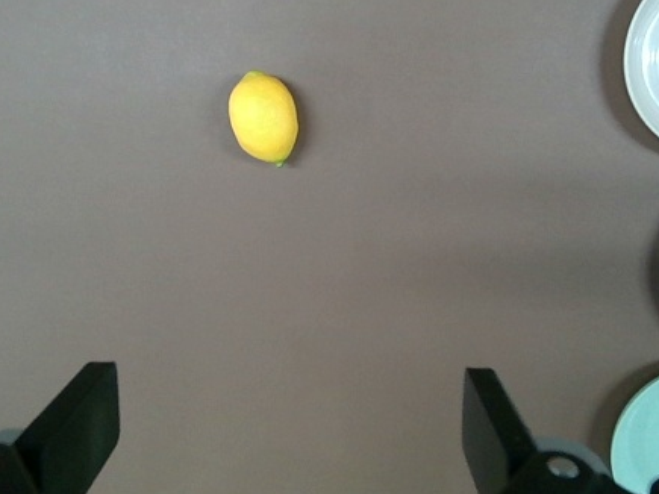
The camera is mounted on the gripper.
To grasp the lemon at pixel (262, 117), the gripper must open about 7.1 cm.
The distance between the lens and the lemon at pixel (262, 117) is 54.4 cm.
